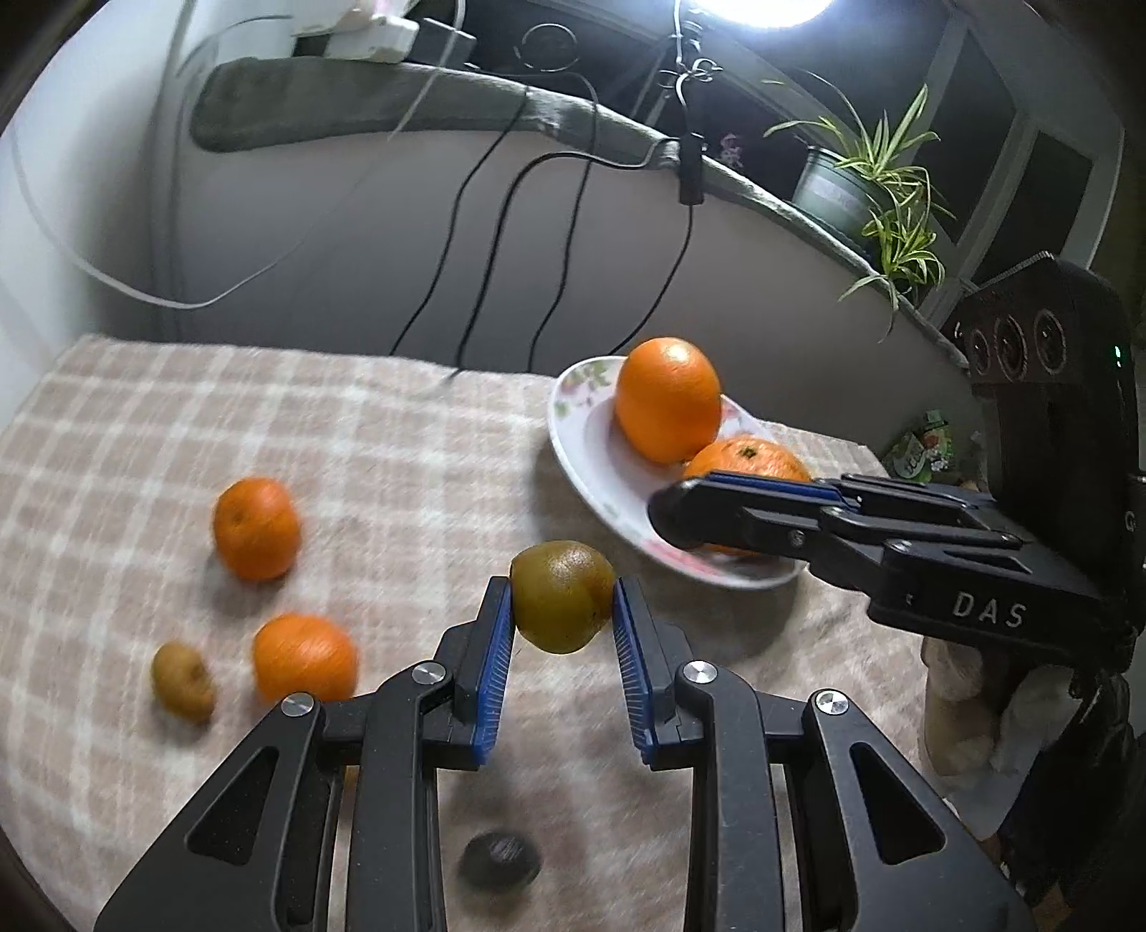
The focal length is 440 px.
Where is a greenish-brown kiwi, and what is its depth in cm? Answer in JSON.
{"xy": [563, 595], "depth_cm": 10.9}
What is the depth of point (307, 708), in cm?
6.2
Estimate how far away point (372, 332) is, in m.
0.374
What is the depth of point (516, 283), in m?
0.378
